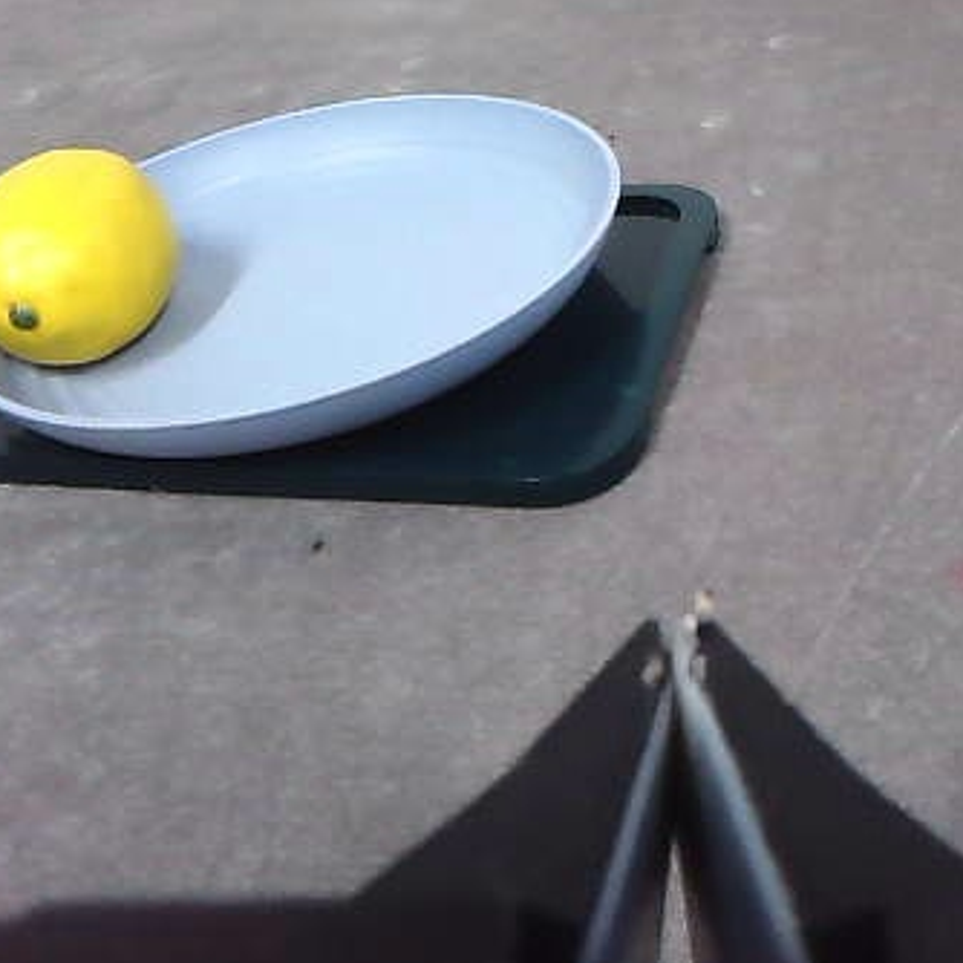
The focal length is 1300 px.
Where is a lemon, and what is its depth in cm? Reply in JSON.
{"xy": [67, 249], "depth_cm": 36.1}
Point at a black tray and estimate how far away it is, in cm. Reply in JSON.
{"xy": [555, 422], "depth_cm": 34.7}
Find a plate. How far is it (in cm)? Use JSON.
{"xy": [376, 246], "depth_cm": 42.7}
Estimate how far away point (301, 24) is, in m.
0.66
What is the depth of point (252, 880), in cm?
24.8
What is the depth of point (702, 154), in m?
0.49
